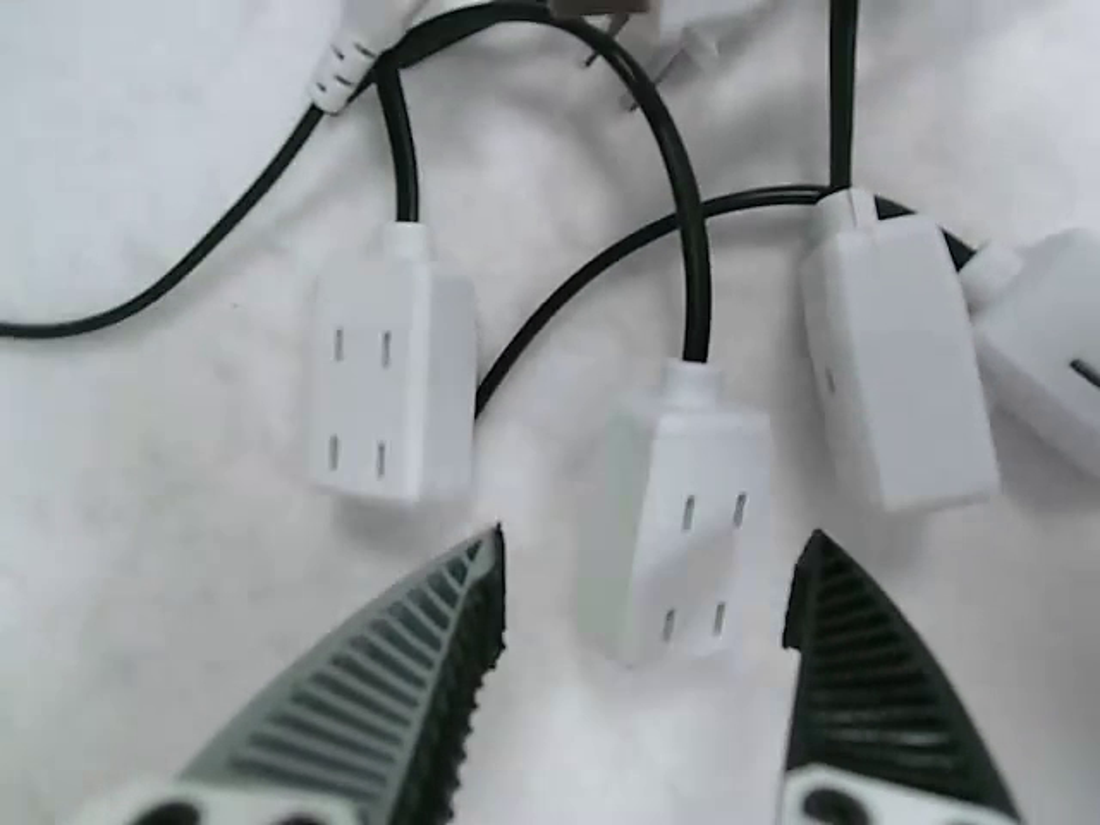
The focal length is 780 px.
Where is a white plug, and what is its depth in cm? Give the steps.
Pixel: (674, 516)
Edge pixels: (635, 665), (720, 376)
Size in pixels = √((720 − 635)² + (665 − 376)²) = 301 px
Actual size ≈ 4.8 cm
Depth = focal length × actual size / size in pixels = 780 × 4.8 / 301 = 12.4 cm
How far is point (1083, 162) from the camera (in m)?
0.128
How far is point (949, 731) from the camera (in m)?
0.096
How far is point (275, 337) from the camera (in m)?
0.156
